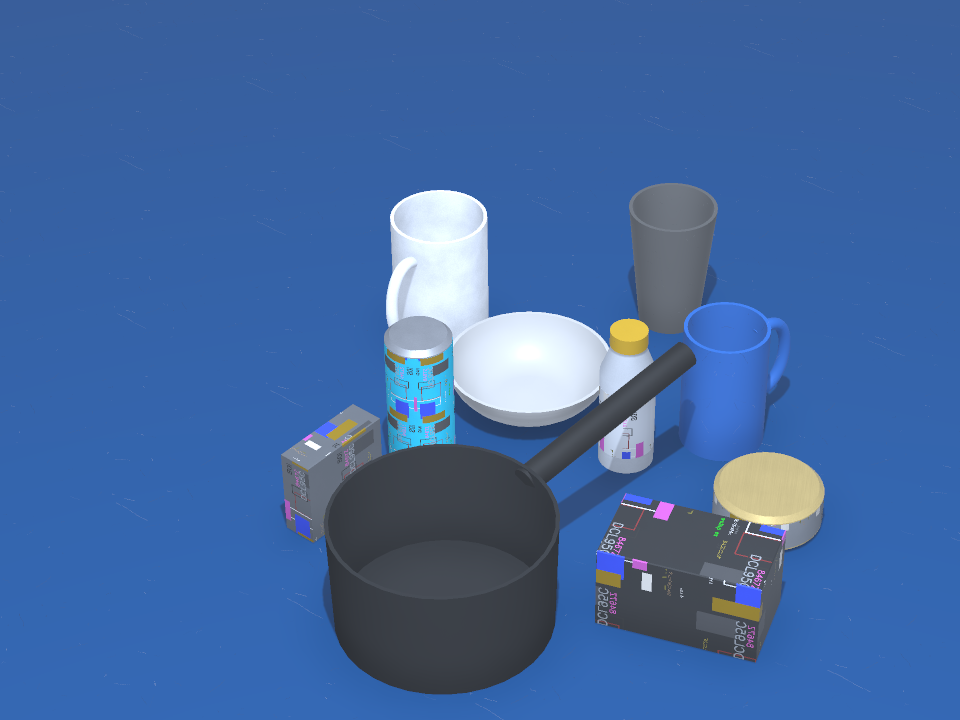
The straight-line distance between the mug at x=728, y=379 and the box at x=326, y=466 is 32 centimeters.
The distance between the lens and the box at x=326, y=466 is 179 centimeters.
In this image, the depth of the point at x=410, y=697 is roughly 168 centimeters.
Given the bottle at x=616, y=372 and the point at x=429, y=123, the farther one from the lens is the point at x=429, y=123.
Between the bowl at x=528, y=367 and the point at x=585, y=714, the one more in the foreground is the point at x=585, y=714.
